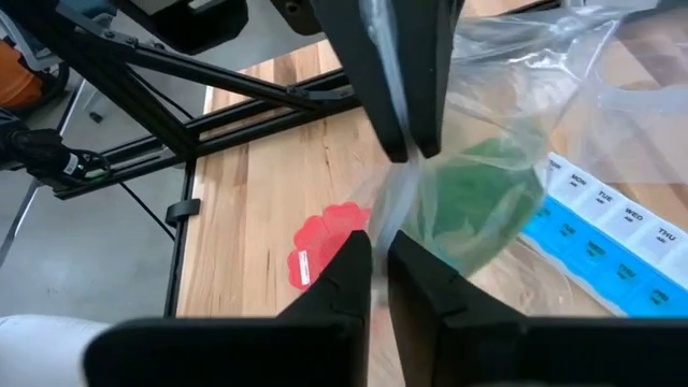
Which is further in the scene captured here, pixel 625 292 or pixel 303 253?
pixel 303 253

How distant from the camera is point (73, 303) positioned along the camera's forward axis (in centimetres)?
158.7

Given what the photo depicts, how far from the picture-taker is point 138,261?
5.210 ft

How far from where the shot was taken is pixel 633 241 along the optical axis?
29.8 centimetres

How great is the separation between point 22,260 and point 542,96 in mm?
2482

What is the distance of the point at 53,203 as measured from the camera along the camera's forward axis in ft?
6.66

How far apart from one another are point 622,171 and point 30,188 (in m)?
2.88

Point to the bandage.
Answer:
(479, 204)

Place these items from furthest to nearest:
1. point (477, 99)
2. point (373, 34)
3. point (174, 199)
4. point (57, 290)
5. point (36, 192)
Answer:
point (36, 192)
point (57, 290)
point (174, 199)
point (477, 99)
point (373, 34)

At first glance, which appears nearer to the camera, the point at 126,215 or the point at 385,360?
the point at 385,360

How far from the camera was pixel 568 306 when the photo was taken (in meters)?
0.32

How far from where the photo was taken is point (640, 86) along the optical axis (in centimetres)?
39.9

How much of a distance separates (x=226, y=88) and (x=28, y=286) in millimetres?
2000

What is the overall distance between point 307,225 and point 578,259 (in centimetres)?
26.9

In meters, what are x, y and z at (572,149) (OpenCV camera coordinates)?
(0.258, -0.047, 0.386)

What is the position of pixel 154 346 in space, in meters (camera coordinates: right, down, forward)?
(-0.019, 0.015, 0.035)

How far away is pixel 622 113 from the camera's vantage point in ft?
1.22

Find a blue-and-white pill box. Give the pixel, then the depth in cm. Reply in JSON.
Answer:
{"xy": [602, 237], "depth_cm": 30.7}

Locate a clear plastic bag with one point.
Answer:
(516, 97)

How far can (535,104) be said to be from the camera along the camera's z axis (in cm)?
35.5
